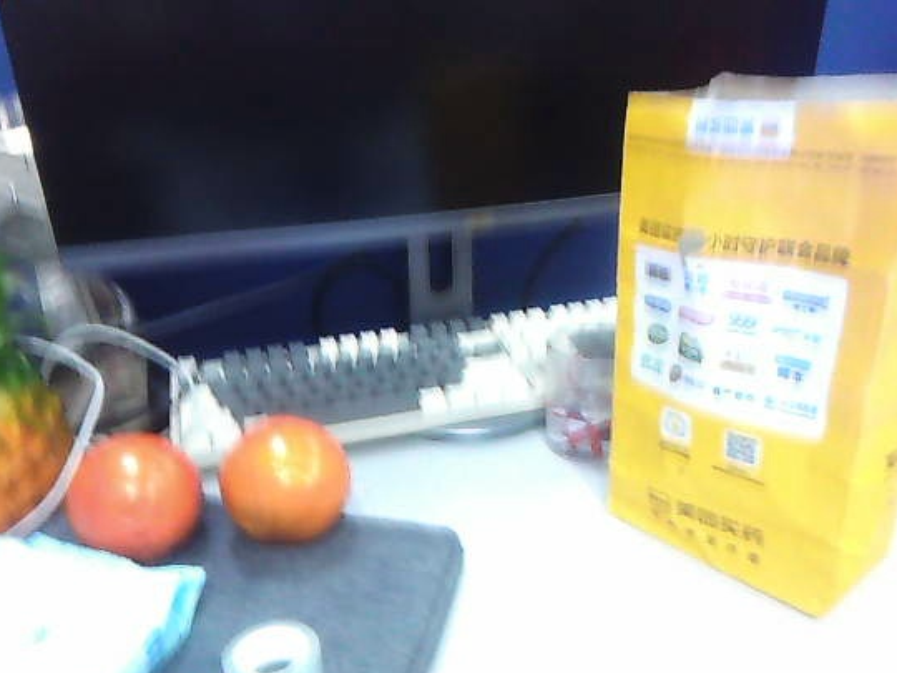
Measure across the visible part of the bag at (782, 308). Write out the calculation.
Actual size ≈ 28.2 cm
Edges: (771, 594), (792, 80)
Size in the image = √((792 − 771)² + (594 − 80)²) = 514 px
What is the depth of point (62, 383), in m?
0.531
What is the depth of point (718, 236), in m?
0.389
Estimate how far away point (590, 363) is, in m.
0.570
